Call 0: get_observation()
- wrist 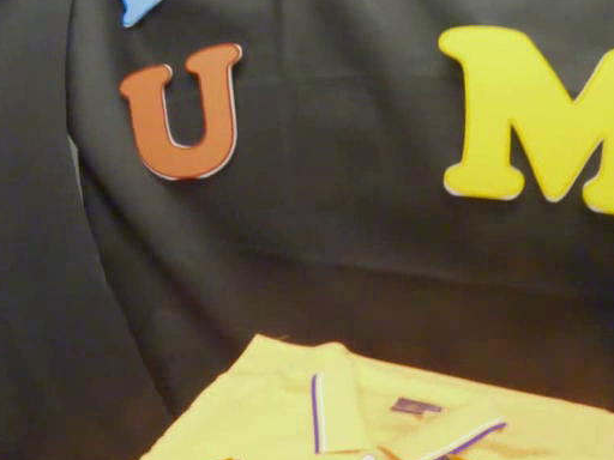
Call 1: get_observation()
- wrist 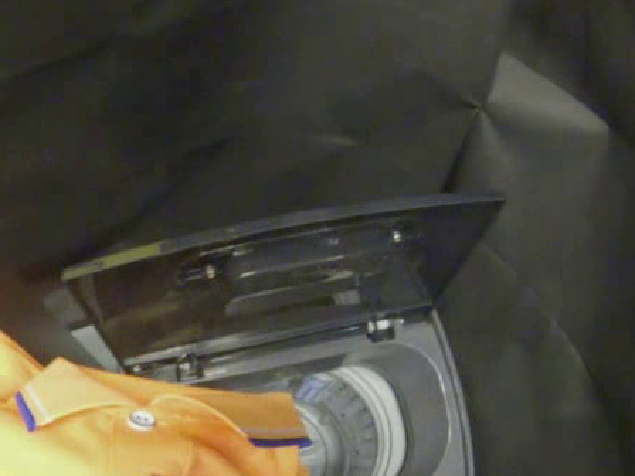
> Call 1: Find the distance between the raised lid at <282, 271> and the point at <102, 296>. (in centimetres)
14.6
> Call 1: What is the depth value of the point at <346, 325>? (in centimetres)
49.0
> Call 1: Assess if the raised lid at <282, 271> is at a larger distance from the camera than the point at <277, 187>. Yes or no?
no
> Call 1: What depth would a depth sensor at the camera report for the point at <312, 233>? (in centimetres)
34.3
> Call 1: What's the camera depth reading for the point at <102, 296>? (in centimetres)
30.8
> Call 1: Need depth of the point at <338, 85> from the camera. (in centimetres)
73.4
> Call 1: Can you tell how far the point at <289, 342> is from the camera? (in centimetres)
47.5
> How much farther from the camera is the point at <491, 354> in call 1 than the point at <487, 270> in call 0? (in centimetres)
31.5
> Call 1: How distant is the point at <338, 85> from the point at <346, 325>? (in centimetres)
46.6
